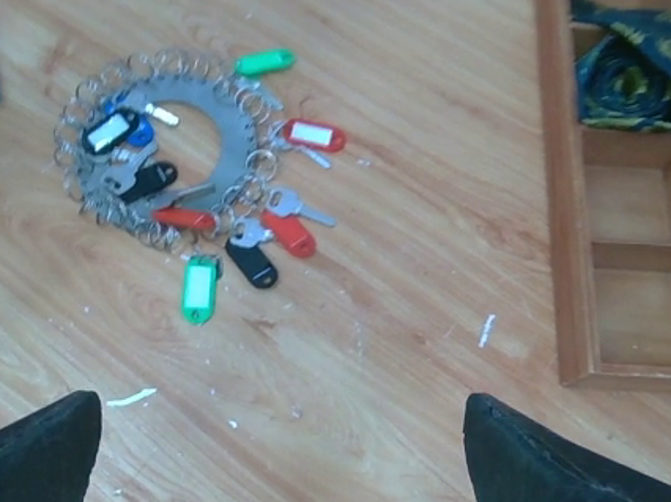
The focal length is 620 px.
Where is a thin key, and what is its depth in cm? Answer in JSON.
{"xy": [284, 199], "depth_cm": 45.6}
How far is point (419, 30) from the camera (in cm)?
50.3
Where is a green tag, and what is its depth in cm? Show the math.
Location: (203, 269)
Edges: (194, 323), (205, 255)
Size in the image = √((205 - 194)² + (323 - 255)²) = 69 px
Actual size ≈ 5.1 cm
Distance = focal length × actual size / size in the image = 620 × 5.1 / 69 = 45.8 cm
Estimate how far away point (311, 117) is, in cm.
47.9
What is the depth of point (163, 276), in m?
0.442
